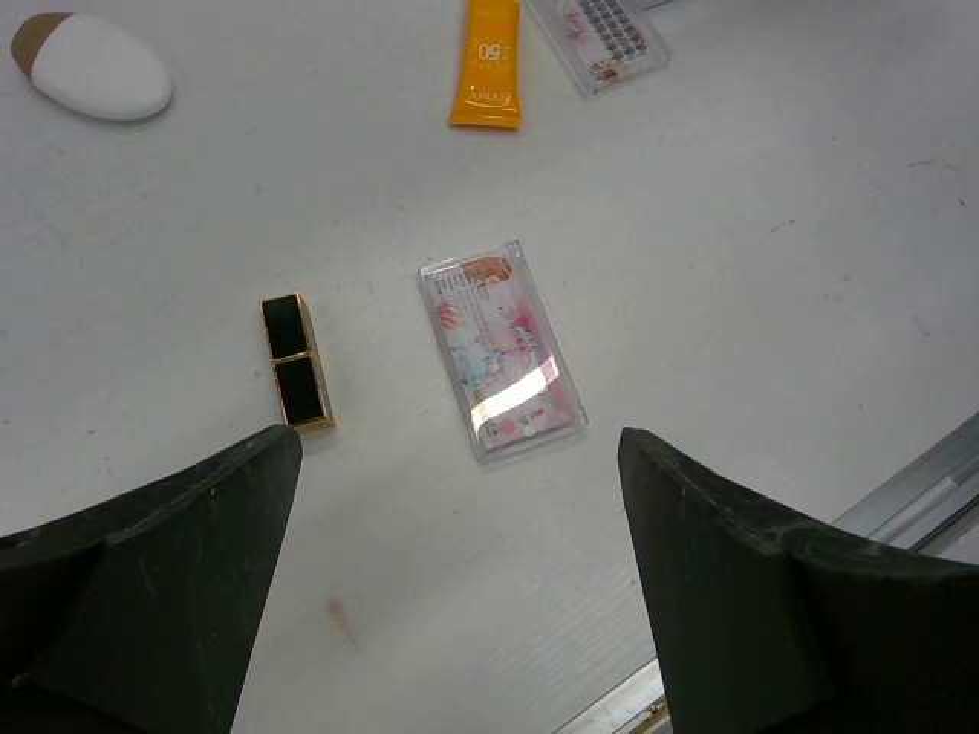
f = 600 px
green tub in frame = no
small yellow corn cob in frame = no
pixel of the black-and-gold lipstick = (295,364)
